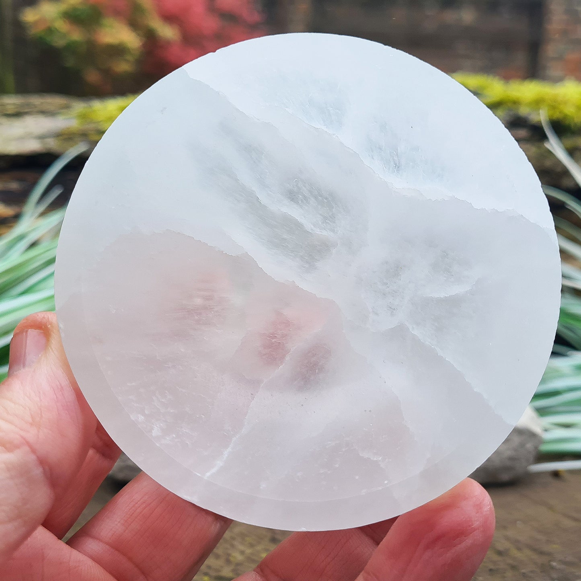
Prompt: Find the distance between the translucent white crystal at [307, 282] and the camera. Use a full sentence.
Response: Along the camera's viewing axis, the translucent white crystal at [307, 282] is 15.7 centimeters out.

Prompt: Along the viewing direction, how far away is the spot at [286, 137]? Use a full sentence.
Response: In camera coordinates, the spot at [286, 137] has a depth of 15.9 centimeters.

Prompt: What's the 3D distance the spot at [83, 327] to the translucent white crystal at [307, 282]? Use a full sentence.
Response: In the real scene, the spot at [83, 327] and the translucent white crystal at [307, 282] are separated by 4.6 centimeters, point to point.

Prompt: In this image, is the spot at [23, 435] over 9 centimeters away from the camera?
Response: yes

